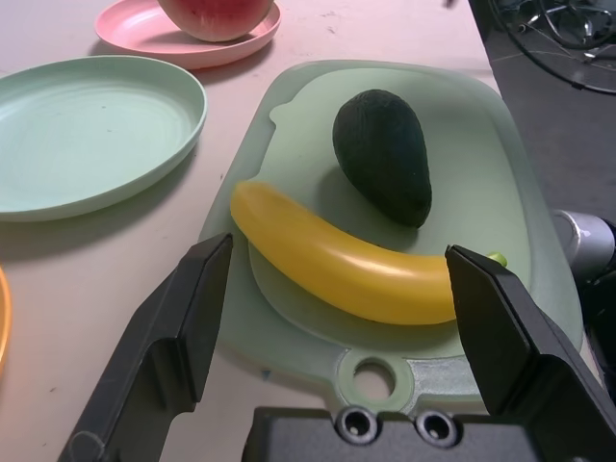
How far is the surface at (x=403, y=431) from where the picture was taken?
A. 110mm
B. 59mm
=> B
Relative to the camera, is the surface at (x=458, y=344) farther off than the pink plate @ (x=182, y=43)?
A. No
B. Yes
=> A
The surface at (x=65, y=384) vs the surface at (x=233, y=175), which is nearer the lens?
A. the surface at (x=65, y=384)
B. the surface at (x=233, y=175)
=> A
